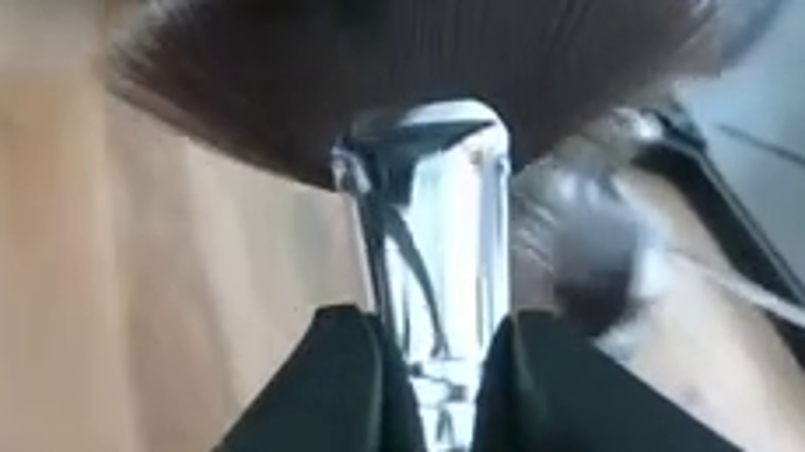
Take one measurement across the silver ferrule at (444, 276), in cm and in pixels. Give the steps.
True span ≈ 1.3 cm
Opposite edges: (365, 276), (505, 276)
Span in pixels = 505 - 365 = 140 px
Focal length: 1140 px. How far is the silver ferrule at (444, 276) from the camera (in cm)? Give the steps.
Depth = focal length · true span / span in pixels = 1140 · 1.3 / 140 = 10.6 cm
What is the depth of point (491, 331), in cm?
10.0
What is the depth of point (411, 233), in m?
0.104
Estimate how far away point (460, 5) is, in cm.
11.8
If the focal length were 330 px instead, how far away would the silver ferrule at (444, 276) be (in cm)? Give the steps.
Depth = focal length · true span / span in pixels = 330 · 1.3 / 140 = 3.1 cm
